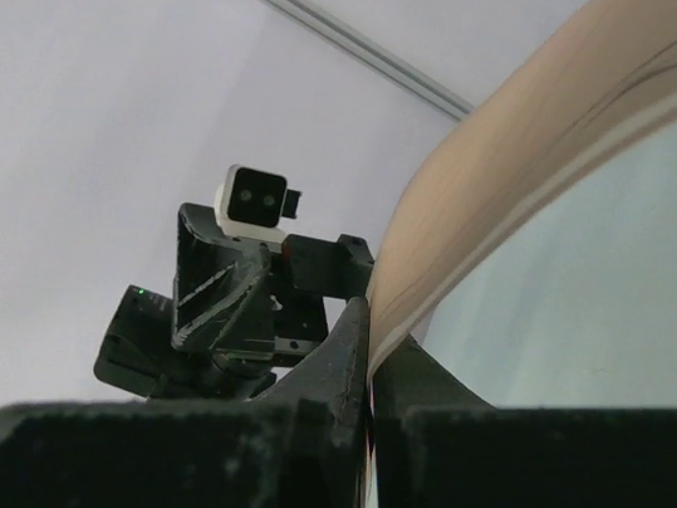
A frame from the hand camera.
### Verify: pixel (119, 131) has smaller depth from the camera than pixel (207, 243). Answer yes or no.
no

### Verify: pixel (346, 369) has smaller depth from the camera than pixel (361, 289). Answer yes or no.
yes

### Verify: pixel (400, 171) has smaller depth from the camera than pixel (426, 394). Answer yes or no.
no

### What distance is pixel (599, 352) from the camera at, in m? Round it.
0.53 m

